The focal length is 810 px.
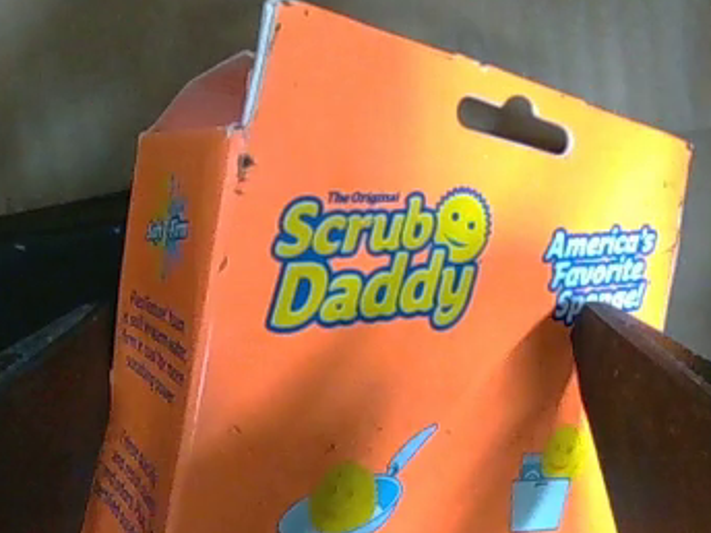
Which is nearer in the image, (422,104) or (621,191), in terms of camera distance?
(422,104)

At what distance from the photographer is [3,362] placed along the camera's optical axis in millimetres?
113

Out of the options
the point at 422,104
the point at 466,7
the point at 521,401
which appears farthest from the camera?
the point at 466,7

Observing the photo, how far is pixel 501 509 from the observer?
144 mm

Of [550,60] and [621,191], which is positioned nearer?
[621,191]

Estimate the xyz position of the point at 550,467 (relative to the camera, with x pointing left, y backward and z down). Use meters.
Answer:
(-0.035, -0.149, 0.036)

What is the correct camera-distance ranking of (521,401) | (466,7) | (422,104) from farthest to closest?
(466,7)
(521,401)
(422,104)

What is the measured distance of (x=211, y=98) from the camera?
0.121 metres

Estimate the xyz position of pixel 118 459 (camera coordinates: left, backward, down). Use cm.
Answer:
(3.7, -13.0, 3.0)

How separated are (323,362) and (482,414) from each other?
0.109ft

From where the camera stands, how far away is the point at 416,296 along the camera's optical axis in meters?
0.129

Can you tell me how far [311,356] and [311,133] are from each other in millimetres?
33

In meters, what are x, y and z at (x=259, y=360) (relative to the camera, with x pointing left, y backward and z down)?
(0.014, -0.116, 0.013)

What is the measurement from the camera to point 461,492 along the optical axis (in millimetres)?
140

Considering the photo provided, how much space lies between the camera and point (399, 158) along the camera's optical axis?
123 mm

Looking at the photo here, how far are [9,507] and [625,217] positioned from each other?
0.112 meters

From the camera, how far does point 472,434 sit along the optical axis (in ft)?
0.456

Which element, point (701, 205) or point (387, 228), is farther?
point (701, 205)

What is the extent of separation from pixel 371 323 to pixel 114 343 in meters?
0.046

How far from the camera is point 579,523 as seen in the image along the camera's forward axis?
0.506ft

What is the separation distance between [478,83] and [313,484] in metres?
0.067

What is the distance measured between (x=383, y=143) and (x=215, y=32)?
0.080 meters

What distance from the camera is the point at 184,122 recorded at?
123mm
